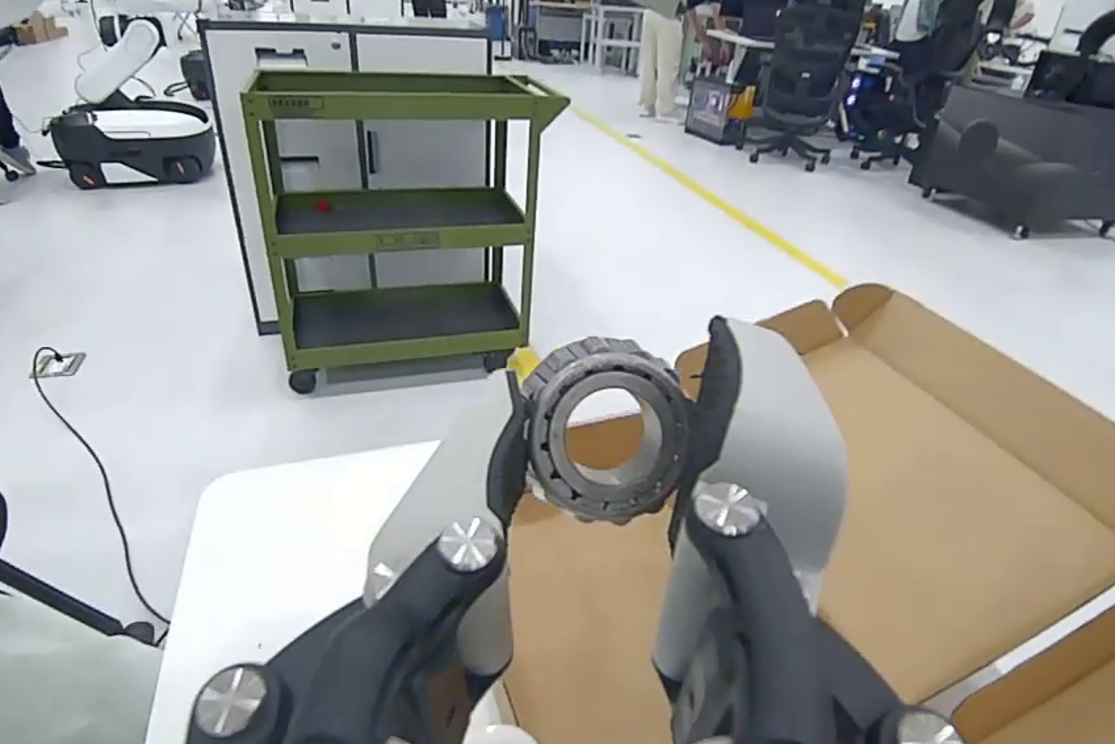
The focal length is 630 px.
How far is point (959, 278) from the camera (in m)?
2.552
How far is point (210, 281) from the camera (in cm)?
207.7
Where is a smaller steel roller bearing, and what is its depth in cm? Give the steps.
Position in the image: (600, 363)
Edge pixels: (601, 336), (615, 522)
Size in pixels = √((615 - 601)² + (522 - 336)²) = 187 px
Physical size ≈ 3.7 cm
Depth = focal length · physical size / size in pixels = 630 · 3.7 / 187 = 12.5 cm
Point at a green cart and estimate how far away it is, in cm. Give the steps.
Position in the image: (326, 329)
Edge pixels: (401, 73), (437, 357)
Size in pixels = √((437 - 401)² + (357 - 73)²) = 286 px
Physical size ≈ 69.6 cm
Depth = focal length · physical size / size in pixels = 630 · 69.6 / 286 = 153.3 cm
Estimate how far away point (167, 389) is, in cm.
158.8
